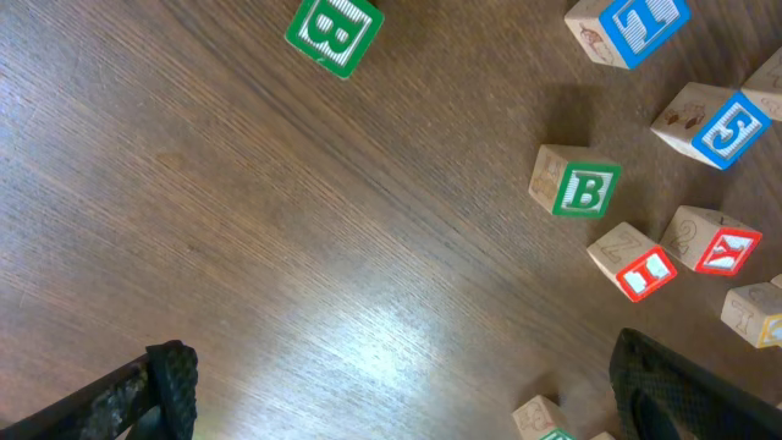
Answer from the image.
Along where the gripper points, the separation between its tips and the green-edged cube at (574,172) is 11.6 centimetres.
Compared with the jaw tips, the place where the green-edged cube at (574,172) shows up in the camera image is higher.
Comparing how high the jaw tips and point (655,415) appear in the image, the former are higher.
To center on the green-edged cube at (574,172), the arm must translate right.
